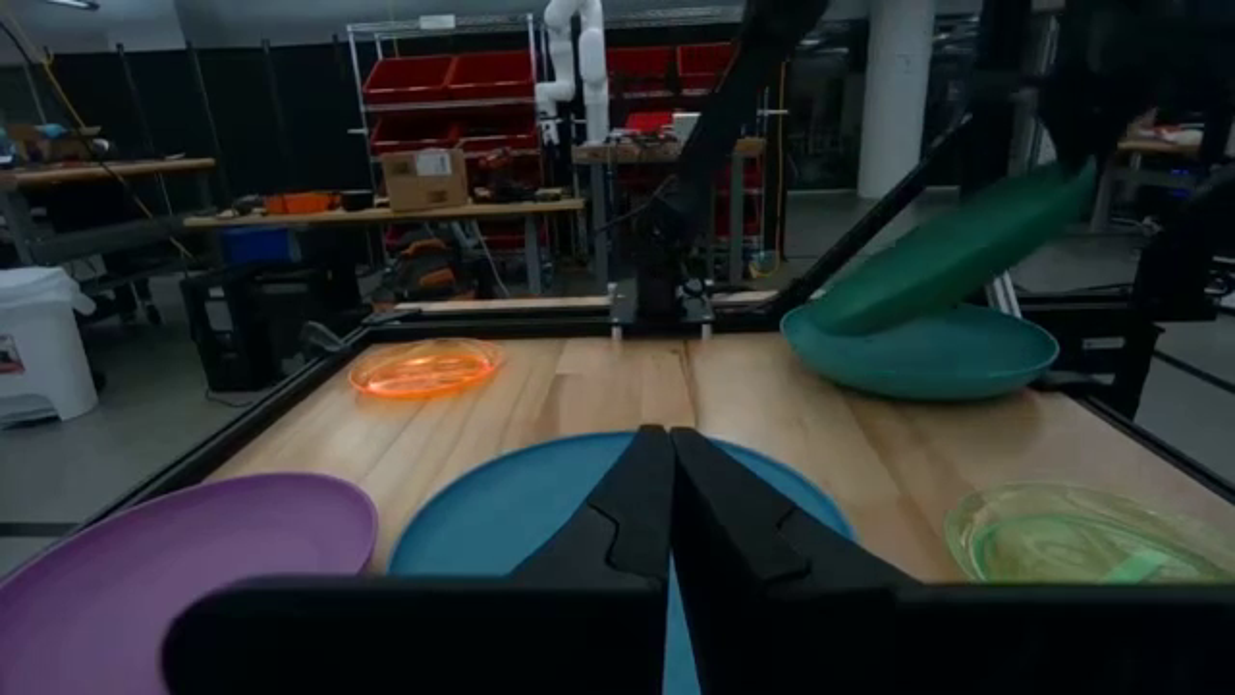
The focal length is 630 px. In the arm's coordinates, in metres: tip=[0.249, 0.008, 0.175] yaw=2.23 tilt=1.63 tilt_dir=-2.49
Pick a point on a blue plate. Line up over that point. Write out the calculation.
Blue plate: pixel (494, 514)
Where the gripper would land: below the image
Error right in the image ≈ -0.098 m
Error up in the image ≈ 0.254 m
Image right, in the arm's axes = (cos(yaw), sin(yaw)) = (cos(2.23), sin(2.23)) = (-0.612, 0.790)
Image up, in the arm's axes = (-sin(yaw), cos(yaw)) = (-0.790, -0.612)
Move = error right × image right + error up × image up = -0.098 × (-0.612, 0.790) + 0.254 × (-0.790, -0.612) = (-0.141, -0.233) m
New position = tip + move = (0.249, 0.008) + (-0.141, -0.233) = (0.108, -0.225) m
Length of the move = √((-0.141)² + (-0.233)²) = 0.272 m
Lined up already (within 0.02 m)? 0.272 ≥ 0.02, so no
